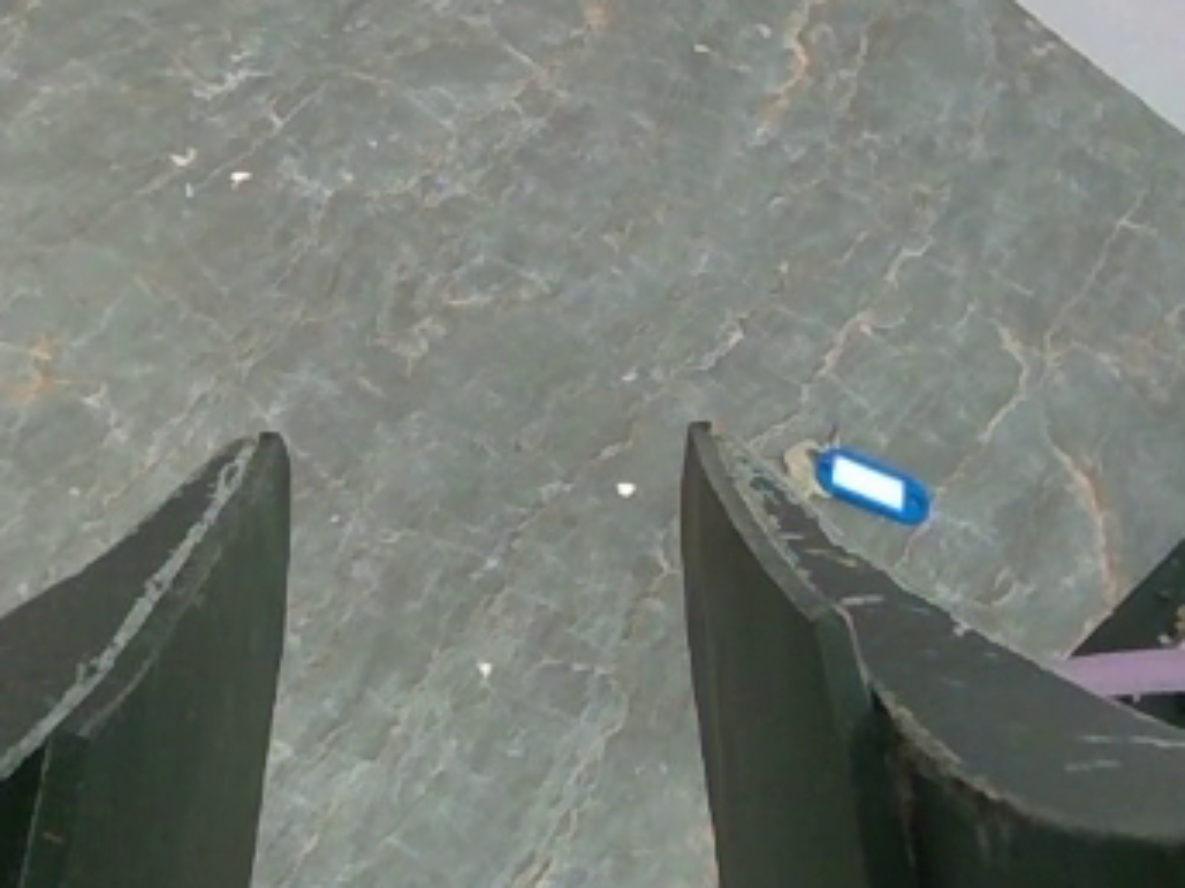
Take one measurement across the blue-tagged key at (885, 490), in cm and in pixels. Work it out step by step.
True size ≈ 4.8 cm
Endpoints: (815, 461), (926, 508)
Apparent size = √((926 − 815)² + (508 − 461)²) = 121 px
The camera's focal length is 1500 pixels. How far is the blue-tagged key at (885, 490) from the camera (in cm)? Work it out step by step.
Depth = focal length × true size / apparent size = 1500 × 4.8 / 121 = 59.5 cm
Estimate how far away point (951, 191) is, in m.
0.743
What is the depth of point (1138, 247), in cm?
75.2
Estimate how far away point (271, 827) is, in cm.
44.2
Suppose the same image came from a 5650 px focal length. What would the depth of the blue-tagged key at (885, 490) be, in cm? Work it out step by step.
Depth = focal length × true size / apparent size = 5650 × 4.8 / 121 = 224.1 cm
